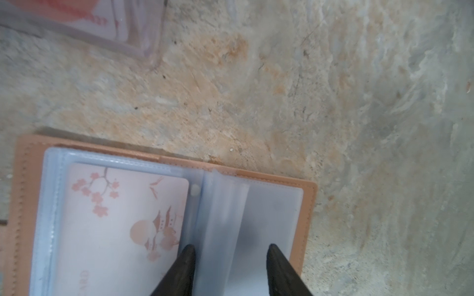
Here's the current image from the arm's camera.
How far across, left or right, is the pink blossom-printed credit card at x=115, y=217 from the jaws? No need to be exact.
0.06 m left
